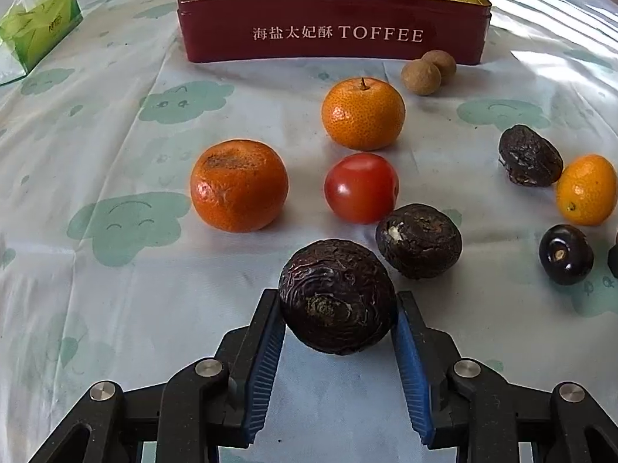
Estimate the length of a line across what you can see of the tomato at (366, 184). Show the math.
Real size ≈ 3.2 cm
Edge pixels: (332, 211), (392, 166)
Size in the image = √((392 − 332)² + (211 − 166)²) = 75 px
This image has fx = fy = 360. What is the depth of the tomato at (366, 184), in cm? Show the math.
Distance from the camera = focal length × real size ÷ size in the image = 360 × 3.2 ÷ 75 = 15.4 cm
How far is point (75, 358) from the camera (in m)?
0.113
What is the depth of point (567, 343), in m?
0.123
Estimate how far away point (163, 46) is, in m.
0.267
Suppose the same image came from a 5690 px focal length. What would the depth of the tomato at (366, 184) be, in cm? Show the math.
Distance from the camera = focal length × real size ÷ size in the image = 5690 × 3.2 ÷ 75 = 242.8 cm
